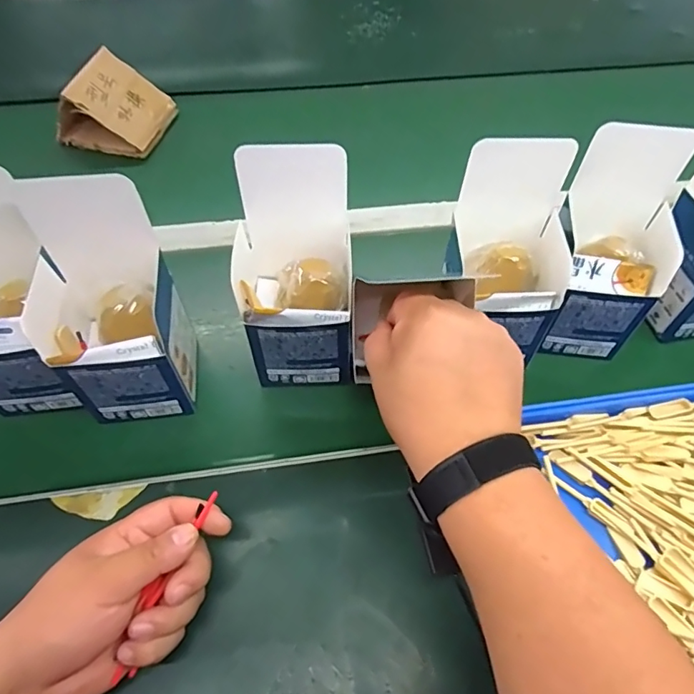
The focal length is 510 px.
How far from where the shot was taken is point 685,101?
0.73 m

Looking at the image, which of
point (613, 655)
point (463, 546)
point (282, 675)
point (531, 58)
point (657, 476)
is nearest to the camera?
point (613, 655)

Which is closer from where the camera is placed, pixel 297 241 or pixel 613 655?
pixel 613 655

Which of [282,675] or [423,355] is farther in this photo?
[282,675]

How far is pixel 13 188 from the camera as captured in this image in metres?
0.35

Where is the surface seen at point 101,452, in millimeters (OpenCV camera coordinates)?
(-225, 98, 470)

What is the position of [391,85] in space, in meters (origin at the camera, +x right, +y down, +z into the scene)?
(0.063, -0.366, 0.728)

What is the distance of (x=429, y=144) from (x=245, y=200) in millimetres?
479

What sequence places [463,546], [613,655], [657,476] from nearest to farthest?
[613,655], [463,546], [657,476]

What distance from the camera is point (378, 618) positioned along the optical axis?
1.149 feet

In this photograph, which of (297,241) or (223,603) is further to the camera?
(297,241)

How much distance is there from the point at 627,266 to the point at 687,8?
2.507 ft

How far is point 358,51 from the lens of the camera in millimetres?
810

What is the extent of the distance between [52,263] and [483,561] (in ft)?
1.21

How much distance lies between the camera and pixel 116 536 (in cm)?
32.4

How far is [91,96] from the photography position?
2.011 ft

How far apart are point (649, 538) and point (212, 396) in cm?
37.8

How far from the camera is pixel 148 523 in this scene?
335mm

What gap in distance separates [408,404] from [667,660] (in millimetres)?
163

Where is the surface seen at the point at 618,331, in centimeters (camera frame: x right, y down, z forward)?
(24.0, -1.3, 44.3)

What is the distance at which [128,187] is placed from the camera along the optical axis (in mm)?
352

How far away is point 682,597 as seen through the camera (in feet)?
1.11

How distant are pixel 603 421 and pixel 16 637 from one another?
42.9 centimetres
